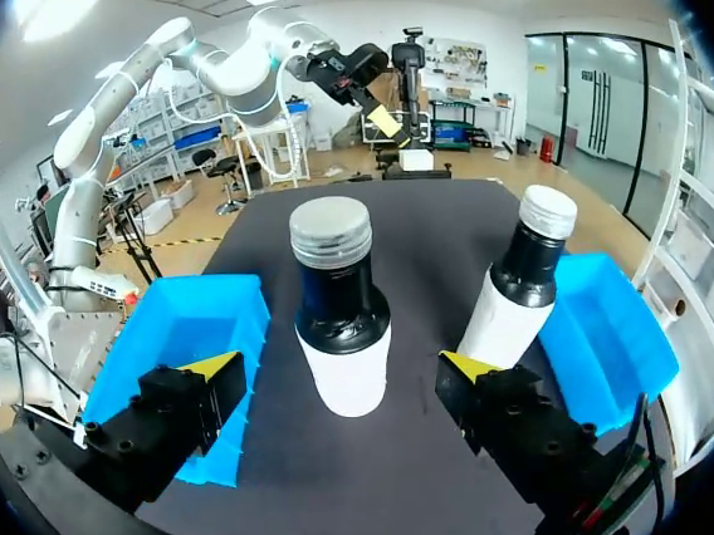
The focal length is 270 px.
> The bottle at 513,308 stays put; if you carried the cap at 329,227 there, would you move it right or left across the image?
right
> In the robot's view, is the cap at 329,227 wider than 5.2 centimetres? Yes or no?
no
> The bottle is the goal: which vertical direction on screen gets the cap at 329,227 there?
down
